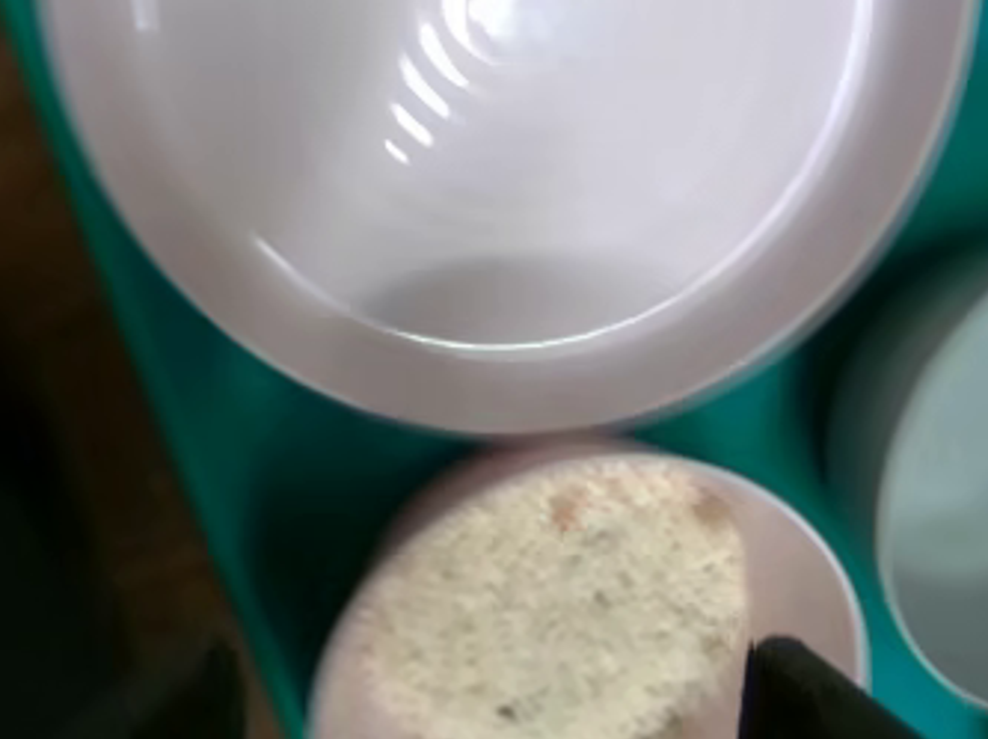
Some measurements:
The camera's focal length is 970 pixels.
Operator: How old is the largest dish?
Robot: Can't tell from the photo.
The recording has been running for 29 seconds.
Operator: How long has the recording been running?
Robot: 29 seconds
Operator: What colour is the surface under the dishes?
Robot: The surface under the dishes is teal green.
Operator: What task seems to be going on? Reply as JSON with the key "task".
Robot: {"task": "handling a pale, speckled, bread-like item at a small pinkish dish"}
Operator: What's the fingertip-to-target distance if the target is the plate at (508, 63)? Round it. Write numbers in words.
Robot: fourteen centimetres
